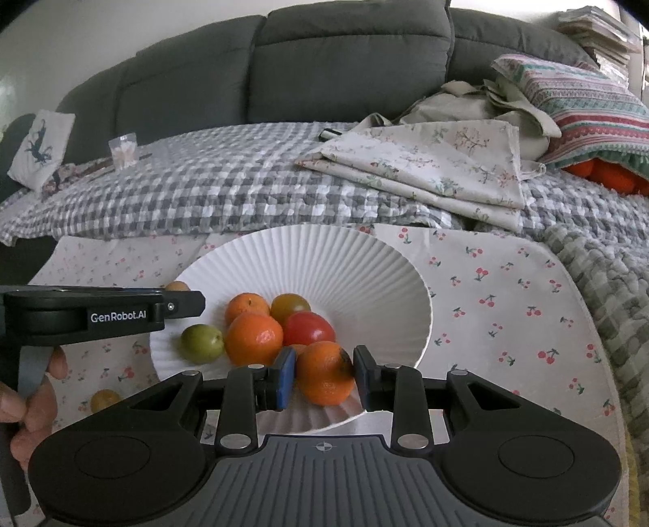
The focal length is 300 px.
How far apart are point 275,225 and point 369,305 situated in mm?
175

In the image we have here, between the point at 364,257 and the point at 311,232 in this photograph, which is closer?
the point at 364,257

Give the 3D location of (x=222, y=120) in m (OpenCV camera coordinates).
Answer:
(-0.319, -0.494, 0.804)

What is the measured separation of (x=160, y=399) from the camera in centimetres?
7.3

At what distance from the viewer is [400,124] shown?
534mm

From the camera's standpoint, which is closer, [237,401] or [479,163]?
[237,401]

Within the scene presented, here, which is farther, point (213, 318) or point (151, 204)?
point (151, 204)

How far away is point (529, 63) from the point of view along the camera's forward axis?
0.378m

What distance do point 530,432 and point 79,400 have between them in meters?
0.316

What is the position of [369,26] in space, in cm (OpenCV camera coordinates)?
(12.1, -70.5, 61.3)

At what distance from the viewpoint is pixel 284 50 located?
2.299ft

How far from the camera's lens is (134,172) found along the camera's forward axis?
484mm

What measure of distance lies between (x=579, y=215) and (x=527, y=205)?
97 mm

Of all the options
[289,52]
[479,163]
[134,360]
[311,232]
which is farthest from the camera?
[289,52]

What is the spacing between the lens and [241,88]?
77.7cm

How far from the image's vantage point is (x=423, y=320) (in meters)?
0.200

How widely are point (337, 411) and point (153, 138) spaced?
1084mm

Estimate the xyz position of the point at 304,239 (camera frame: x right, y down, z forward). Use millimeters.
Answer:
(-21, -40, 299)

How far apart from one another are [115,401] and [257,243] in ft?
0.660

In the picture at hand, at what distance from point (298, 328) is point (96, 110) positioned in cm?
134.8

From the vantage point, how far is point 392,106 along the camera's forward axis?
67.1 cm

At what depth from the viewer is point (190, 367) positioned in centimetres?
19.3

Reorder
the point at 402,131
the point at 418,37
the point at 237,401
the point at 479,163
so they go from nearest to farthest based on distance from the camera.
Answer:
the point at 237,401 < the point at 479,163 < the point at 402,131 < the point at 418,37
